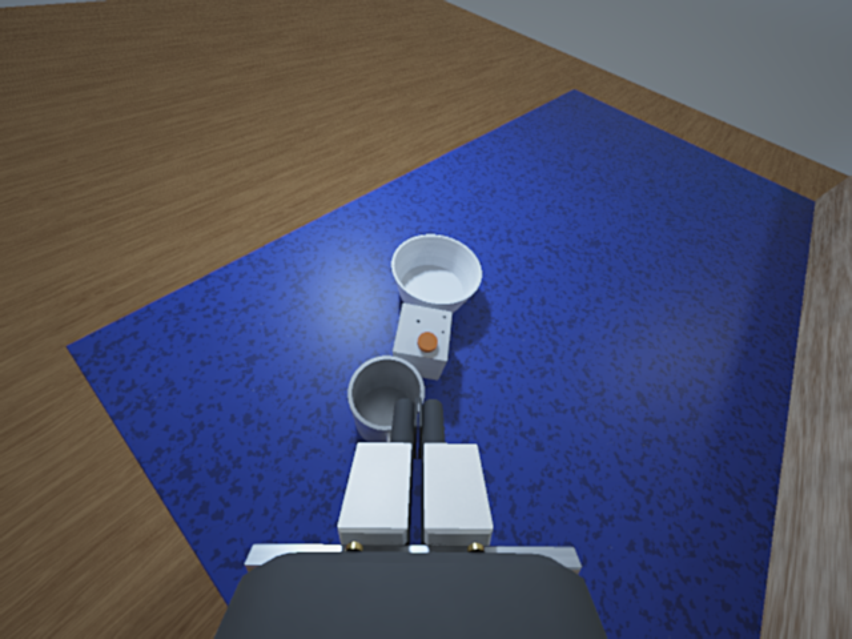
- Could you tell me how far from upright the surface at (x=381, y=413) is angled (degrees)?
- around 90 degrees
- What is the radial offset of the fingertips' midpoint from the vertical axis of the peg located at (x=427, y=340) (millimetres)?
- around 124 millimetres
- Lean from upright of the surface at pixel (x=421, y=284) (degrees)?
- around 90 degrees
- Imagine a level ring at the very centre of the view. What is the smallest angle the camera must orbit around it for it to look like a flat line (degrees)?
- around 57 degrees
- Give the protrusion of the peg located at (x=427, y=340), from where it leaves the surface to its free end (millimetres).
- around 8 millimetres
